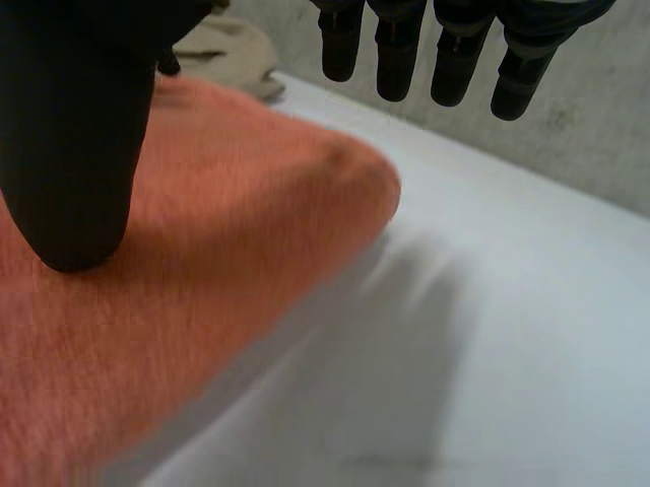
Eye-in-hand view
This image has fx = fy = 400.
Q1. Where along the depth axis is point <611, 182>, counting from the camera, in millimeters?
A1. 493 millimeters

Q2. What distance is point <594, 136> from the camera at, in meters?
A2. 0.487 meters

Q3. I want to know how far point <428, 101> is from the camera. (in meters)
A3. 0.580 meters

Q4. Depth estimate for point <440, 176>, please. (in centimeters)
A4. 40.3 centimeters

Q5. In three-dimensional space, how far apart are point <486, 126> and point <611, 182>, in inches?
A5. 6.6 inches

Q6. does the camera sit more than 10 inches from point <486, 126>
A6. yes

